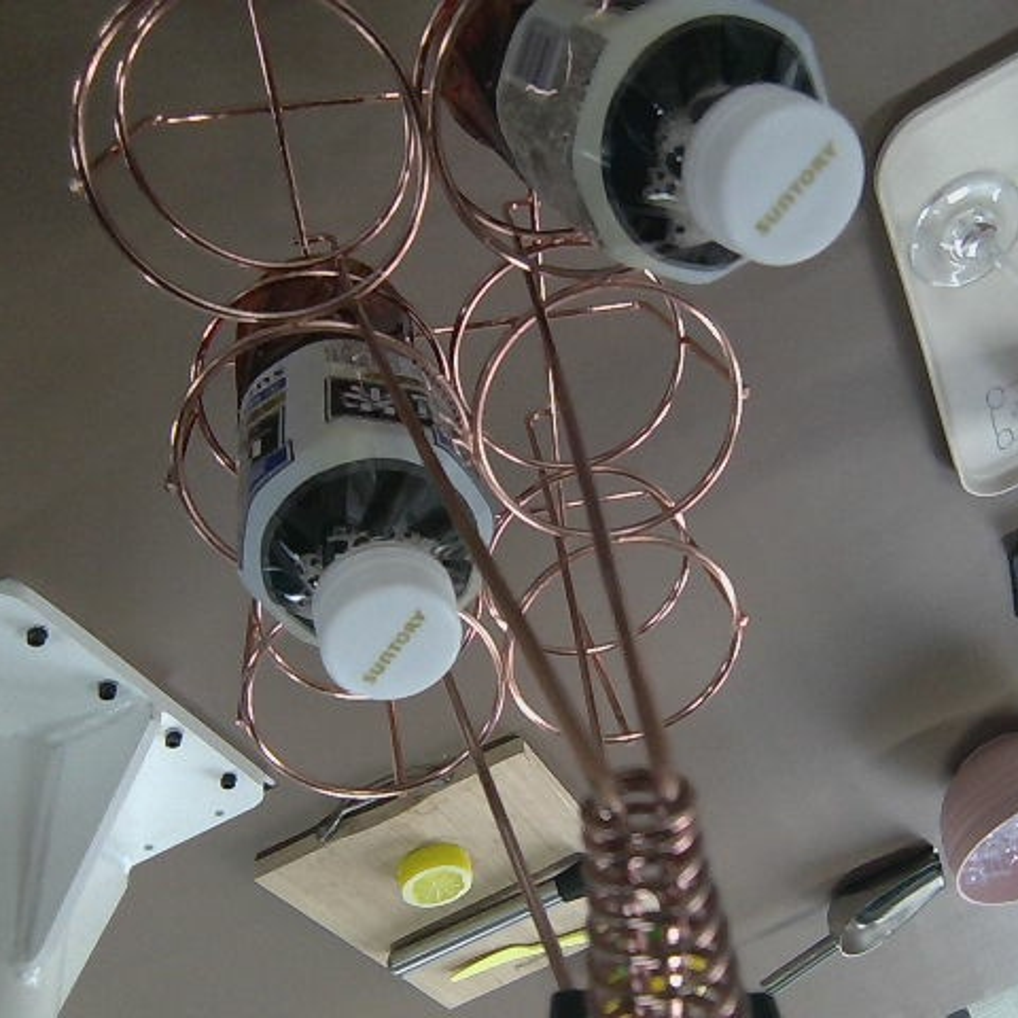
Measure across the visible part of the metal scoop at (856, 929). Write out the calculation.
Physical size ≈ 6.3 cm
Endpoints: (832, 900), (872, 947)
Size in the image = √((872 - 832)² + (947 - 900)²) = 62 px
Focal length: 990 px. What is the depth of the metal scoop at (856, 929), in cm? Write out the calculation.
Depth = focal length · physical size / size in the image = 990 · 6.3 / 62 = 100.6 cm
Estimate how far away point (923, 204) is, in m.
0.53
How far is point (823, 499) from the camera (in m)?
0.67
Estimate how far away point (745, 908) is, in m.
1.03
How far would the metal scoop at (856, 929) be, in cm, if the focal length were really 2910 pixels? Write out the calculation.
Depth = focal length · physical size / size in the image = 2910 · 6.3 / 62 = 295.7 cm
